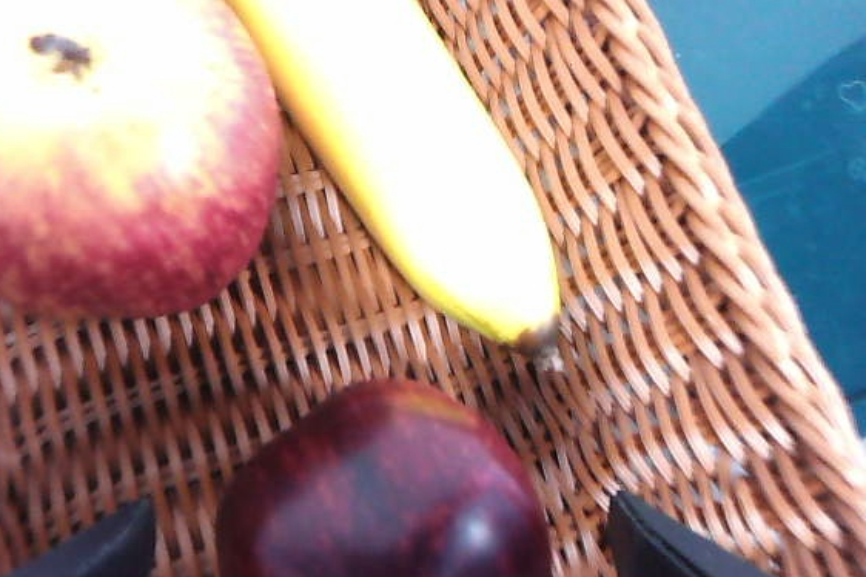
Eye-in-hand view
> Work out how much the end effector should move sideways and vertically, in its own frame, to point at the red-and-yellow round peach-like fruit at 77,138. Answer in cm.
5.0 cm to the left; 6.3 cm up
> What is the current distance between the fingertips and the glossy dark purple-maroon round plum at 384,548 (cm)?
around 1.7 cm
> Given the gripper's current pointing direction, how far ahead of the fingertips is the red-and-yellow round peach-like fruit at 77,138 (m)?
around 0.012 m
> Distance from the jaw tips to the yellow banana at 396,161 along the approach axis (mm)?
around 50 mm
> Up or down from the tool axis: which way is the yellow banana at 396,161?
up
